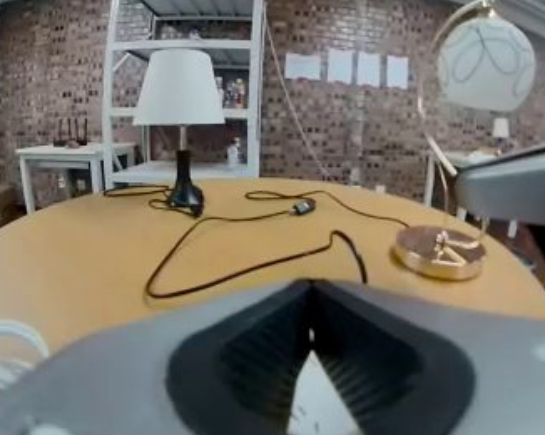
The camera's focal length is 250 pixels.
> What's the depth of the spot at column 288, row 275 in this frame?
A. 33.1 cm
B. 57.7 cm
A.
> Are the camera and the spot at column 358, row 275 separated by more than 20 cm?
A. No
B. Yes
B.
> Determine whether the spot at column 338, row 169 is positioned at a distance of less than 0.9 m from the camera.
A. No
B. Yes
A.
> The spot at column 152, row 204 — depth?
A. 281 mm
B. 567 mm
B.
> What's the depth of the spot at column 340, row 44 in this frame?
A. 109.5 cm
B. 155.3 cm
B.
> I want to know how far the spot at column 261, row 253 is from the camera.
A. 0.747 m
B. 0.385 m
B.
